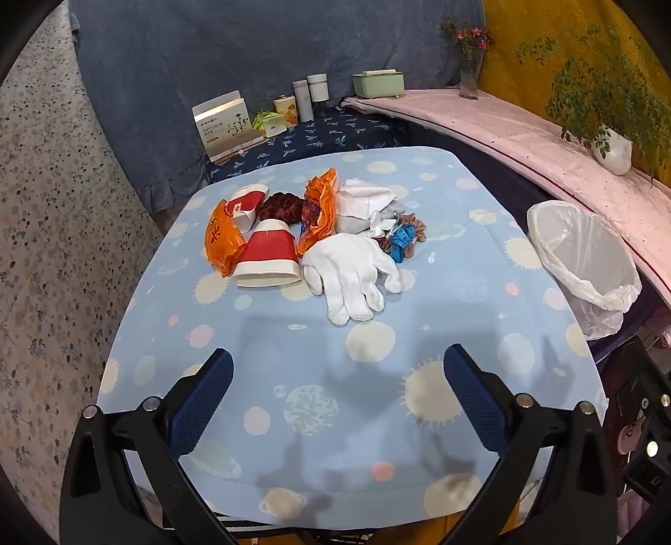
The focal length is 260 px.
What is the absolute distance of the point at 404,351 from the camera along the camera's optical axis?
0.24 metres

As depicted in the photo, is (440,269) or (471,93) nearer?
(440,269)

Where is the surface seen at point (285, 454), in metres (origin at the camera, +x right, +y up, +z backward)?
(-0.046, -0.166, -0.189)

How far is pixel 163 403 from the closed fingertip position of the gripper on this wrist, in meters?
0.09

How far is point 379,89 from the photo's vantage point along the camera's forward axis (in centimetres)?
84.0

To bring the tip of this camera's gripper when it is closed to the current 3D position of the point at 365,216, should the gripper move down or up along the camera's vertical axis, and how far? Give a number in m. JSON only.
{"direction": "up", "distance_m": 0.110}

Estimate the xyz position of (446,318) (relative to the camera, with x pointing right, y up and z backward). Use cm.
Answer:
(11.9, -5.1, -25.9)

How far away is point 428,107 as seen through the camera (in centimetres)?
74.5

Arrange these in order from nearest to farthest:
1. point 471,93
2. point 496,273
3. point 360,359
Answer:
point 360,359 → point 496,273 → point 471,93

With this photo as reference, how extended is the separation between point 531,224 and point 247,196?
0.49 meters

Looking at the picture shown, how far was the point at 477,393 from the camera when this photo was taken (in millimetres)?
76

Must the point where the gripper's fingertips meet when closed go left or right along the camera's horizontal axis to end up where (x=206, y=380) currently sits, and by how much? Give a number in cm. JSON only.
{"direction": "left", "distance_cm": 4.8}

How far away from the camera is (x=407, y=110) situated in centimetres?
69.8

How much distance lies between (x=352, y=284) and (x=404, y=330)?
0.08 m

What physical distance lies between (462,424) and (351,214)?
284mm

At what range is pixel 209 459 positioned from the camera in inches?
7.26

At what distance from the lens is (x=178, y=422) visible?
59mm

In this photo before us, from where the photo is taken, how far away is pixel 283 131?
0.89 metres

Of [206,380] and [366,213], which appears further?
[366,213]

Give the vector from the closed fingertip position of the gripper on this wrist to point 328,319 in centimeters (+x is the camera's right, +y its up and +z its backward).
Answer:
(-0.9, -1.7, -15.2)

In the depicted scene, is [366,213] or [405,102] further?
[405,102]

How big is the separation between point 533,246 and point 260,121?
1.00 m

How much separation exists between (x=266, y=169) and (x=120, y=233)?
498 millimetres

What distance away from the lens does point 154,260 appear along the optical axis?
42.4cm

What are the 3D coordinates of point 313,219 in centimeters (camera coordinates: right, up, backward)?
(-3.3, 7.4, -36.0)

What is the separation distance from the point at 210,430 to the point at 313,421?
113mm

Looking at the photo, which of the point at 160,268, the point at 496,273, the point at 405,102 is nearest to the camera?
the point at 496,273
